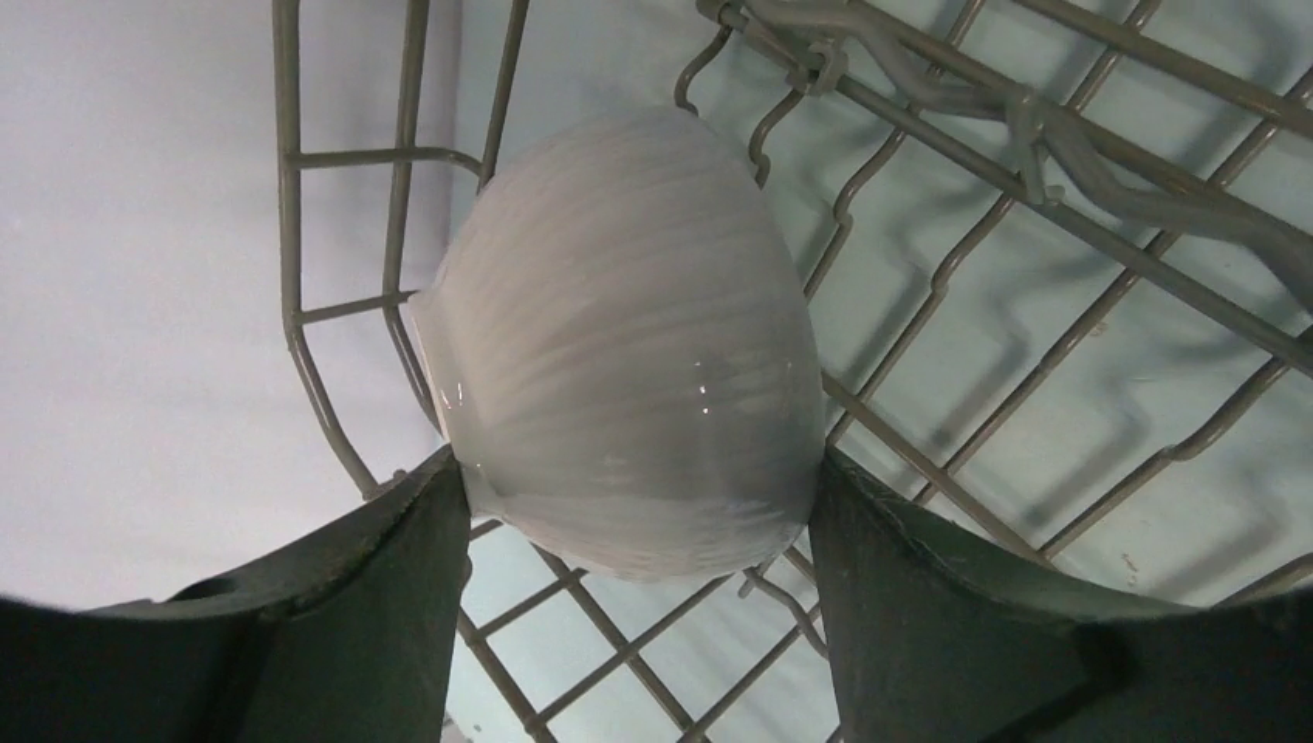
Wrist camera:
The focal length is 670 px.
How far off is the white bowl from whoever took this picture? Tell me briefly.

It's roughly 4.5 inches from the lens.

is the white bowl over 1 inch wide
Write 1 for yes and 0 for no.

1

